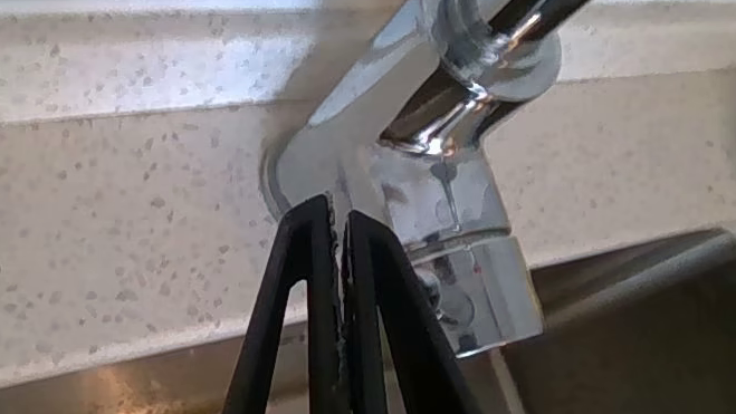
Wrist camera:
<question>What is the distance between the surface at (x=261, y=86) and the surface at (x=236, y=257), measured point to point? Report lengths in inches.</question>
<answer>It's about 3in.</answer>
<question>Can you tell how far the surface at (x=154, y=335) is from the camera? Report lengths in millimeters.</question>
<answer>The depth is 244mm.</answer>
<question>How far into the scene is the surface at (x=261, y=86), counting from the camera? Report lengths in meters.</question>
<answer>Roughly 0.29m.</answer>
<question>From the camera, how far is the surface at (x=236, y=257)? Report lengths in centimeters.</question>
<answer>Looks like 27cm.</answer>
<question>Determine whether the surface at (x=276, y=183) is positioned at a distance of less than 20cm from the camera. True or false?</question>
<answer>false</answer>
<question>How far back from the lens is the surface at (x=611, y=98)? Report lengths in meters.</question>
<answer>Estimated at 0.41m.</answer>
